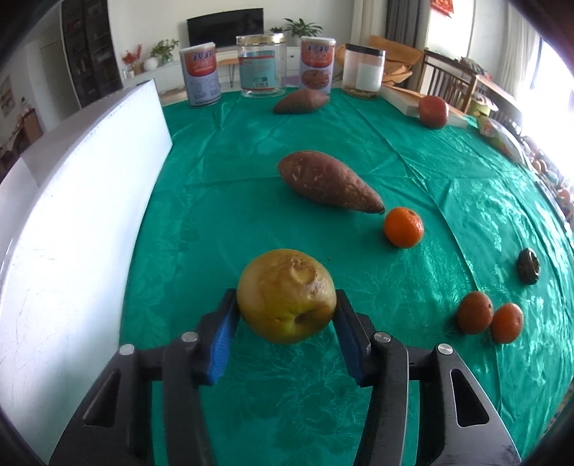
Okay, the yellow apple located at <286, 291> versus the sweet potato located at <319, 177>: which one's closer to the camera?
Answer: It looks like the yellow apple is nearer.
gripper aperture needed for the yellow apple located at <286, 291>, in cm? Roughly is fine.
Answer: roughly 5 centimeters
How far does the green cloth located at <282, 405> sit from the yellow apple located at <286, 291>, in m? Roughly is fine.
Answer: About 0.07 meters.
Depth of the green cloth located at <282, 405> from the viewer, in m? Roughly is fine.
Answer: Approximately 0.10 meters.
